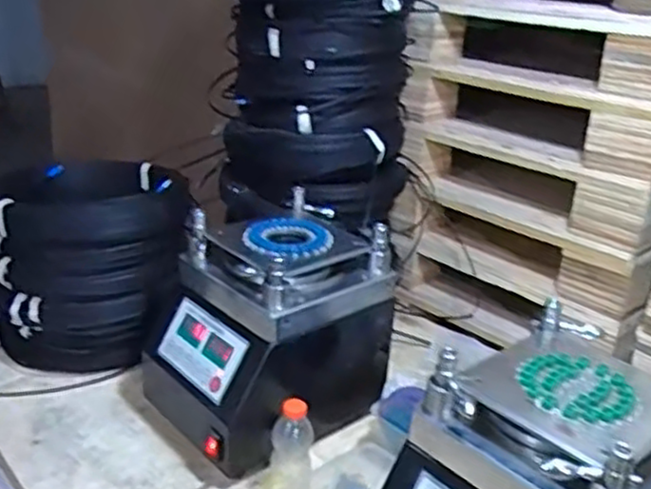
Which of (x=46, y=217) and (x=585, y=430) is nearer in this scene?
(x=585, y=430)

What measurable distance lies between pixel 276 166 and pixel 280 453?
0.551m

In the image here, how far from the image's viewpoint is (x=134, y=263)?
1094mm

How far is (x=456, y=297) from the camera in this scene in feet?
5.105

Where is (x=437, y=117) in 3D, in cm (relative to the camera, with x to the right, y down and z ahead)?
(22.0, -25.0, 142.5)

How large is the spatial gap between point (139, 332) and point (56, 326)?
12.3cm

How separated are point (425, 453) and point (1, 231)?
70.8 cm

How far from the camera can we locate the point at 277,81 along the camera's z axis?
49.20 inches

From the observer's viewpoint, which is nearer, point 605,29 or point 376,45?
point 605,29

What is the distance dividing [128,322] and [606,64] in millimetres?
836

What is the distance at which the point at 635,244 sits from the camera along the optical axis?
115.5 cm

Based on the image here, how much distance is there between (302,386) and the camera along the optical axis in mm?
1045

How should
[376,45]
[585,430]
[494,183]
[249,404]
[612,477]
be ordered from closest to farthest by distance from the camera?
[612,477]
[585,430]
[249,404]
[376,45]
[494,183]

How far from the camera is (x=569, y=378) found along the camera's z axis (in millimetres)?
696

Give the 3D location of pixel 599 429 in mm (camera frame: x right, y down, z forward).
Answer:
(237, 160, 625)

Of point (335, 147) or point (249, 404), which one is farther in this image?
point (335, 147)

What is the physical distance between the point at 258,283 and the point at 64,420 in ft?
1.294

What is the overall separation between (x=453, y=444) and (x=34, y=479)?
0.567m

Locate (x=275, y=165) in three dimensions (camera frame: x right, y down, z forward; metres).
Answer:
(-0.089, -0.140, 1.277)

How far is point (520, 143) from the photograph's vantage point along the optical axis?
127.7 centimetres

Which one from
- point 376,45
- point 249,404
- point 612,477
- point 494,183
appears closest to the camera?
point 612,477

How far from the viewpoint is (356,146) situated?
127.9cm

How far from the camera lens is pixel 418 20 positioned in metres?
1.335
